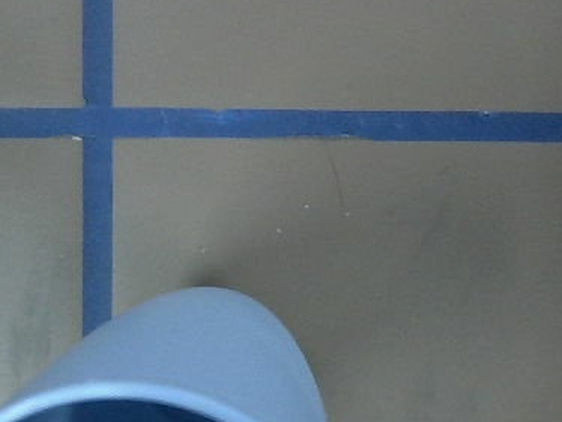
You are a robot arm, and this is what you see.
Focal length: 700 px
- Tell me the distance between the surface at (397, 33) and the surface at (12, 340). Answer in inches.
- Somewhere around 6.5 in.
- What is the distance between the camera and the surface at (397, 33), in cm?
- Estimated at 23.3 cm.
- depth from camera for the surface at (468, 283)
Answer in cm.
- 23.5 cm from the camera.
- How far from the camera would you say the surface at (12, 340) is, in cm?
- I'd estimate 23.6 cm.
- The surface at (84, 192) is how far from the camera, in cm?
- That's 23.4 cm.
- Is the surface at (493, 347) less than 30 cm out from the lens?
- yes
